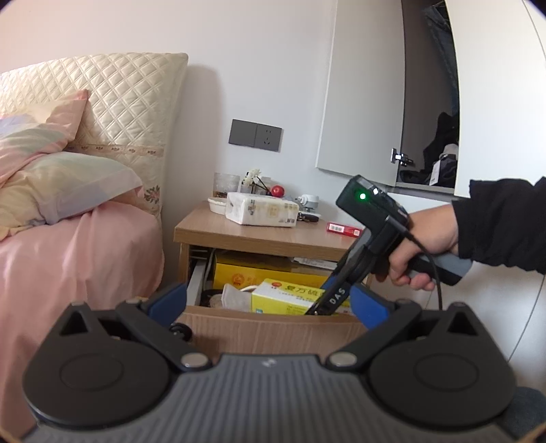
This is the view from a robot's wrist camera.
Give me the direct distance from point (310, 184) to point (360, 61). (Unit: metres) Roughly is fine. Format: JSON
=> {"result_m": 0.55}
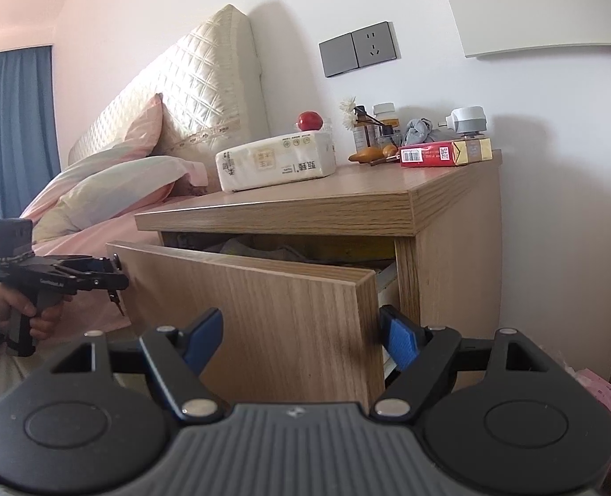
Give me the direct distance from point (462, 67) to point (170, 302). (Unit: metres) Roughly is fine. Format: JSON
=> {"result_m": 0.59}
